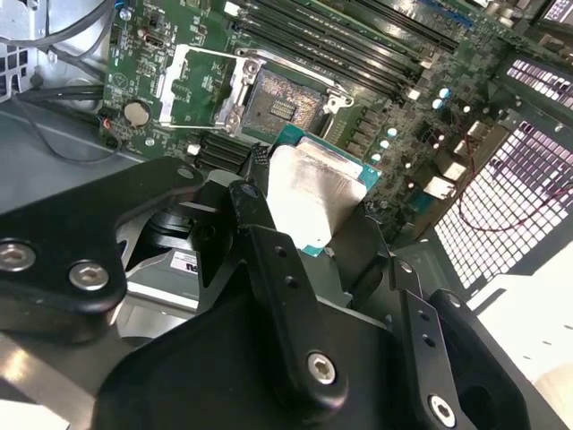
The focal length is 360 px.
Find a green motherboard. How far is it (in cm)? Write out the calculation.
Pixel: (385, 78)
Edges: (123, 18), (465, 132)
Span in the image = sqrt((465 - 123)**2 + (132 - 18)**2) = 360 px
Physical span ~ 28.3 cm
Distance = focal length * physical span / span in the image = 360 * 28.3 / 360 = 28.3 cm
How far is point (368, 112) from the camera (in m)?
0.293
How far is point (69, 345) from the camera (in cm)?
5.7
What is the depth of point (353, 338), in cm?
8.0
